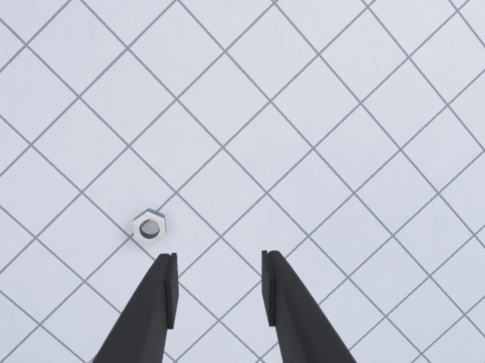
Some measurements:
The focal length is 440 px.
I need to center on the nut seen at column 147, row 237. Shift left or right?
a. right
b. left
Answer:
b
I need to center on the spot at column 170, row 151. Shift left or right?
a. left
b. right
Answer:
a
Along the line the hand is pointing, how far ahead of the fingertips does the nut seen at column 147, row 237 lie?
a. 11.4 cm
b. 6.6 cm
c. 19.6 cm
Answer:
a
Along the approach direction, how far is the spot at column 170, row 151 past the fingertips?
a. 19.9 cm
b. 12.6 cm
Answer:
b
